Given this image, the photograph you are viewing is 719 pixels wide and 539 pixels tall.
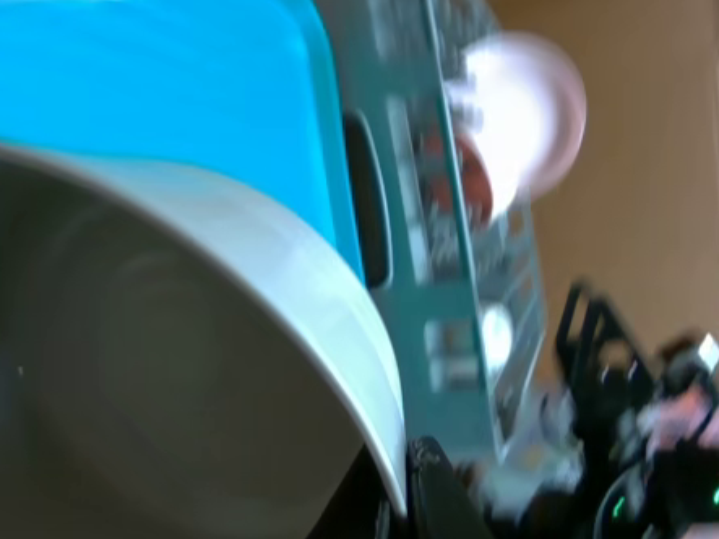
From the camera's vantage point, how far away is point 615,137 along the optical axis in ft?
3.095

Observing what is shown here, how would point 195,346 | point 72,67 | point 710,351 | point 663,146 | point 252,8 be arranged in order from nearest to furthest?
point 195,346 < point 72,67 < point 252,8 < point 710,351 < point 663,146

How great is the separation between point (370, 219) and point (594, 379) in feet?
0.752

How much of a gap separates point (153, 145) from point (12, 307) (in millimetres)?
155

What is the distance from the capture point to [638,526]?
43.6 centimetres

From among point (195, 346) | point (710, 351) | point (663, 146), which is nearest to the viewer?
point (195, 346)

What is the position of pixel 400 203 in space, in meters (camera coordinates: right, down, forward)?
(0.035, -0.056, 0.447)

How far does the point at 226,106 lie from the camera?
31.9 centimetres

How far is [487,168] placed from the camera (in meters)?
0.512

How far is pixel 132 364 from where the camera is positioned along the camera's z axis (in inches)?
5.22

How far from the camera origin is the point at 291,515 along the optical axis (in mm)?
131

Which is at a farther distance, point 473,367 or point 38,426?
point 473,367

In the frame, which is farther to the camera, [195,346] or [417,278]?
[417,278]

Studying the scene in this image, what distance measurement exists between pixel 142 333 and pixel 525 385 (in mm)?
574

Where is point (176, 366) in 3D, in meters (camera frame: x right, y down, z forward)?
(-0.044, 0.023, 0.131)

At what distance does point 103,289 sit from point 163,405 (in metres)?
0.031

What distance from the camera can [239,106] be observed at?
1.088 feet

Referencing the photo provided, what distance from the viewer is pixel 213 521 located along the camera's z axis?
13.6 centimetres

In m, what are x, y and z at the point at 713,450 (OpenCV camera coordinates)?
(0.299, 0.153, 0.418)

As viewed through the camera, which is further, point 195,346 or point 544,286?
point 544,286

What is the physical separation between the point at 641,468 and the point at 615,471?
0.021m

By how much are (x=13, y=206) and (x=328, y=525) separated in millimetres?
95

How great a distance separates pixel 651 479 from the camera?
16.88 inches
